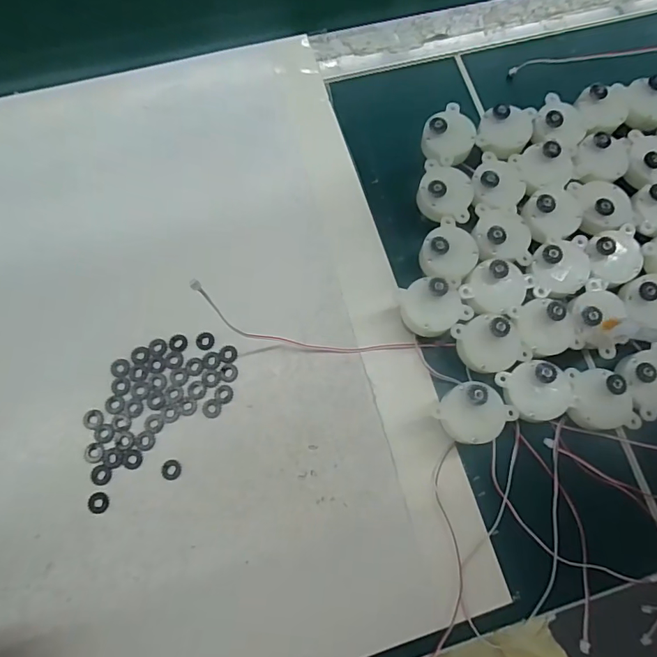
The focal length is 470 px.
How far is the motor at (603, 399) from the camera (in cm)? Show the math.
Edge pixels: (569, 418), (640, 418)
True span ≈ 3.9 cm
Apparent span = 640 - 569 = 71 px
Depth = focal length * true span / apparent span = 470 * 3.9 / 71 = 25.8 cm
